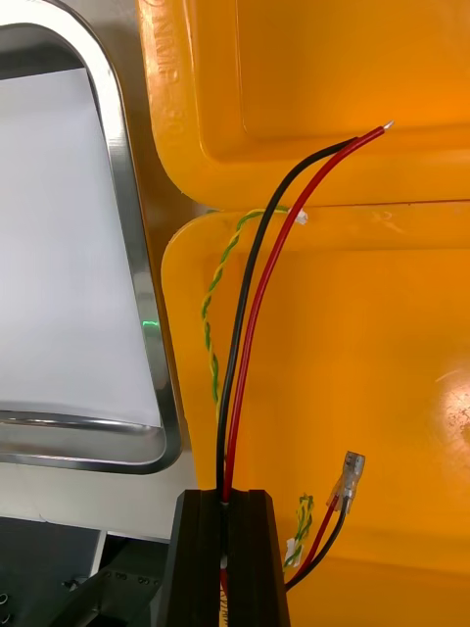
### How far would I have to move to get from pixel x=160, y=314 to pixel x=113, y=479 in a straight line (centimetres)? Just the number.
18.4

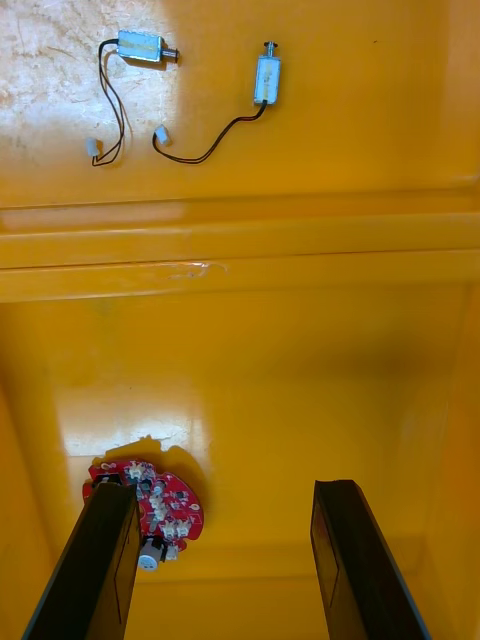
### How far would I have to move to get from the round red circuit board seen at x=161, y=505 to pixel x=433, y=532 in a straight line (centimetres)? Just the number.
20.5

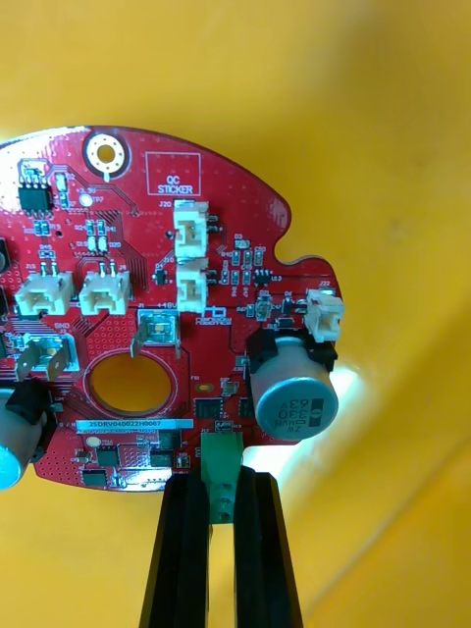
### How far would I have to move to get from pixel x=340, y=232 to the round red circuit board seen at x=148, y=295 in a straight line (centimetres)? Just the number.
5.8

